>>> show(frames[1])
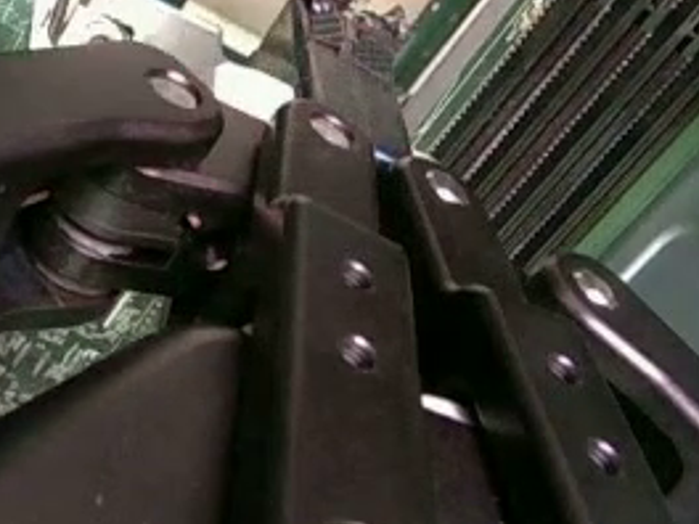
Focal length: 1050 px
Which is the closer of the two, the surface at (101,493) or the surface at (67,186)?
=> the surface at (101,493)
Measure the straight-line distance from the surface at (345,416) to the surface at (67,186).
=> 0.044 metres
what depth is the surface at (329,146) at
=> 0.122 metres
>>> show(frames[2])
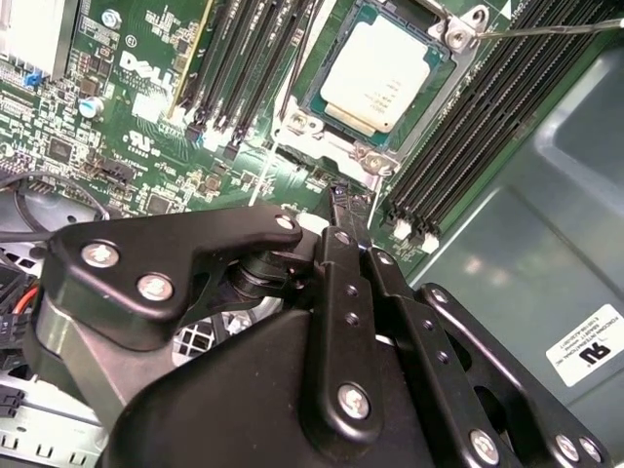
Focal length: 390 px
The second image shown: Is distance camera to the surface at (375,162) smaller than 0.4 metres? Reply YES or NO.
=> YES
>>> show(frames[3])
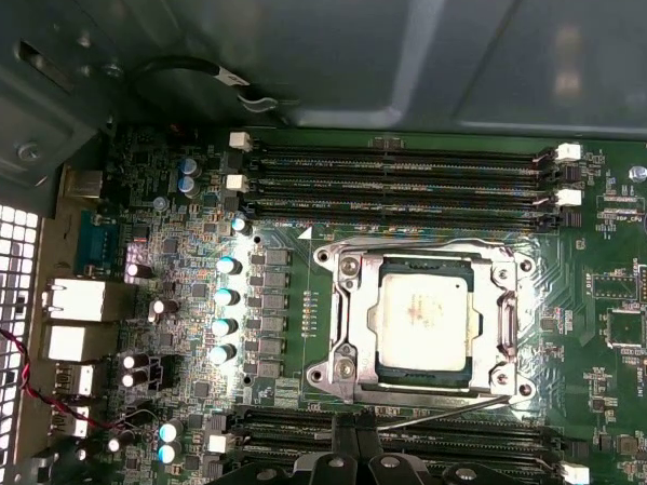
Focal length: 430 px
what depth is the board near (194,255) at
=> 0.207 metres
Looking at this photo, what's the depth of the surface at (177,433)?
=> 0.189 metres
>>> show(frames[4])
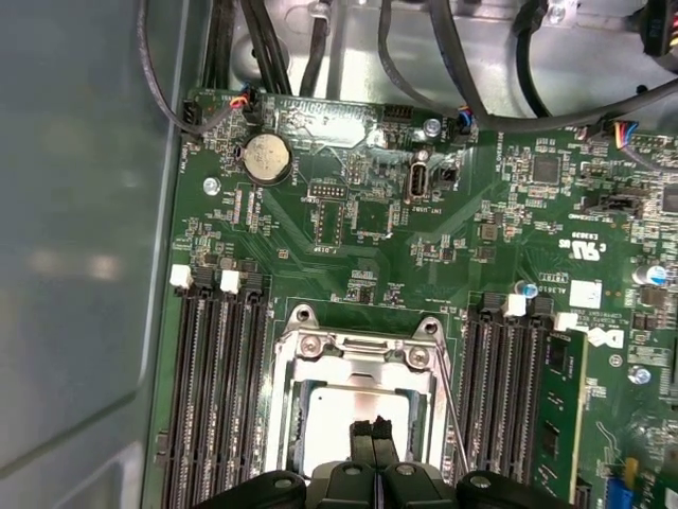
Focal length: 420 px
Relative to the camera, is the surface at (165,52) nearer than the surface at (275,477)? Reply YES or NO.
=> NO
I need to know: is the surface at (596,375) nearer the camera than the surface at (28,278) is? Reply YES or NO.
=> NO
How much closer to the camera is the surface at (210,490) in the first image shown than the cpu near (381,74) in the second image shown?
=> 0.108 metres
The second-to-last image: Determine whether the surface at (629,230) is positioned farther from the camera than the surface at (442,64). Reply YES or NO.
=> YES
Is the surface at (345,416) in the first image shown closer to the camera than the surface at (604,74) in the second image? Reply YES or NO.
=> YES
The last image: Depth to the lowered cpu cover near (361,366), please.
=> 0.176 metres
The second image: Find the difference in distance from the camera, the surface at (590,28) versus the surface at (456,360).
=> 0.035 metres
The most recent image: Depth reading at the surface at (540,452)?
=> 0.170 metres
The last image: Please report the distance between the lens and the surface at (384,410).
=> 0.173 metres
